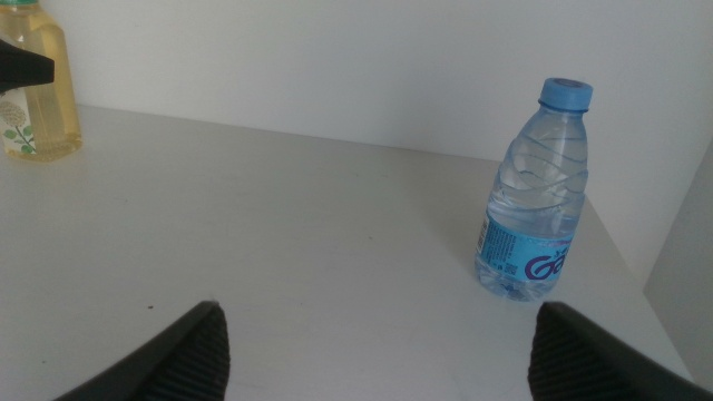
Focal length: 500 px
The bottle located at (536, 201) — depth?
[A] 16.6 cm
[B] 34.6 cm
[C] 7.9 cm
B
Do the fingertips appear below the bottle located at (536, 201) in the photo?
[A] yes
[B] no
A
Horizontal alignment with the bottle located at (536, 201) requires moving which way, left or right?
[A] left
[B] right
B
